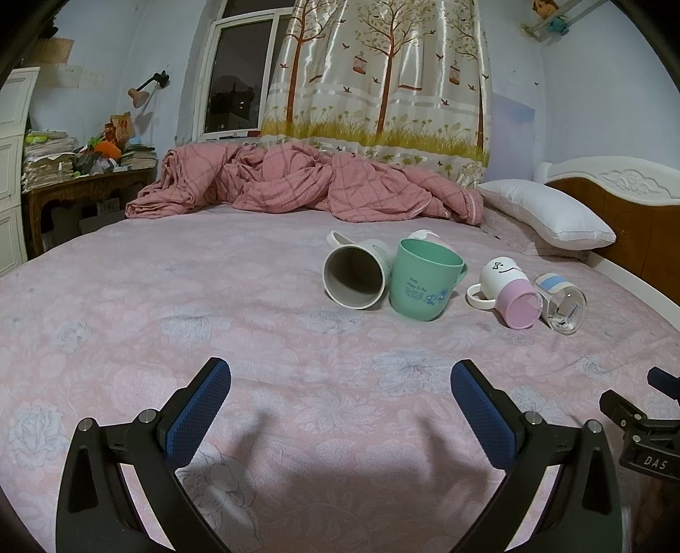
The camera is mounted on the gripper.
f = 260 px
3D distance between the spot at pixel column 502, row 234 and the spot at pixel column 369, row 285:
85.5cm
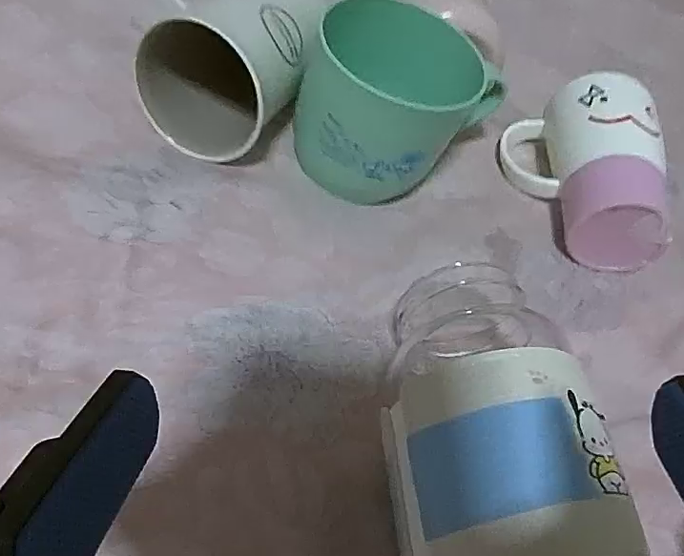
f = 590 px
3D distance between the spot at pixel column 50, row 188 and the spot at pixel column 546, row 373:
24.0cm
